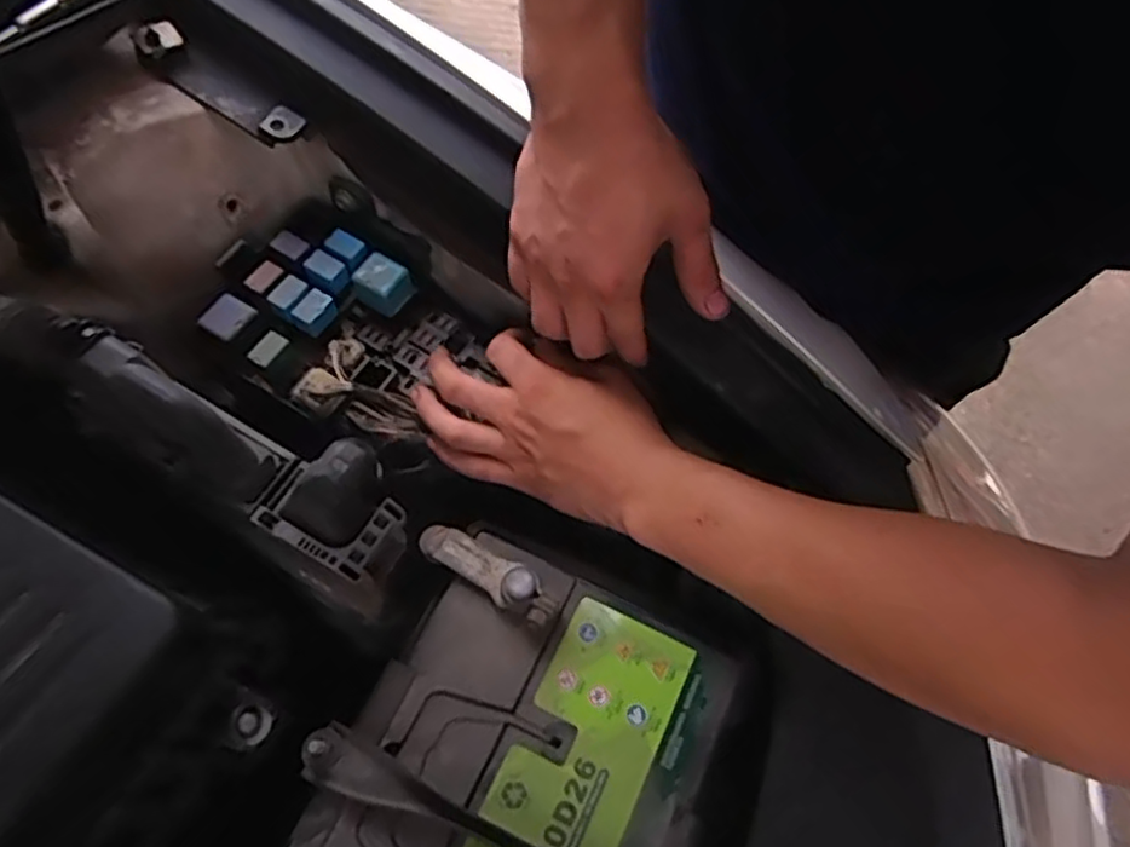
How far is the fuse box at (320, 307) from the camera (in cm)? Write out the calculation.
Endpoints: (199, 327), (497, 327)
Real span ≈ 18.7 cm
Span in pixels = 497 - 199 = 298 px
Focal length ≈ 780 px
Distance from the camera = focal length × real span / span in pixels = 780 × 18.7 / 298 = 48.9 cm
